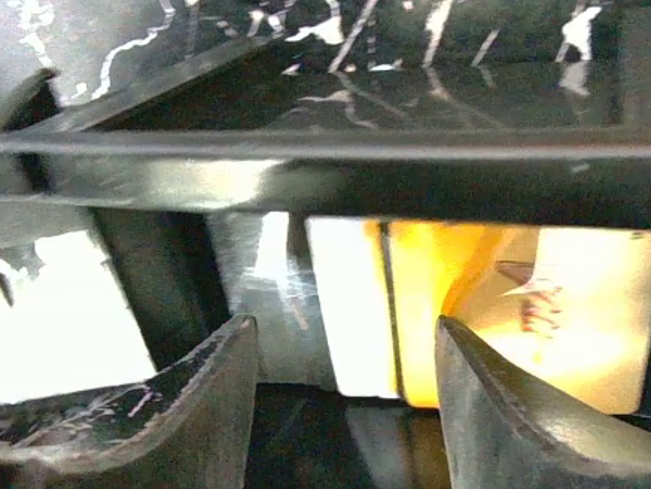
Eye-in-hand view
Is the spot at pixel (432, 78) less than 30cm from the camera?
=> Yes
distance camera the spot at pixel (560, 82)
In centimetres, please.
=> 11.0cm
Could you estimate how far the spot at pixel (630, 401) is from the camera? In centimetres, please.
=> 15.4cm
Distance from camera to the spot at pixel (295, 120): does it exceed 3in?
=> Yes
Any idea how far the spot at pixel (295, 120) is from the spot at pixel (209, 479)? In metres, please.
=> 0.065m
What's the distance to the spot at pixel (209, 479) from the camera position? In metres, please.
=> 0.096m
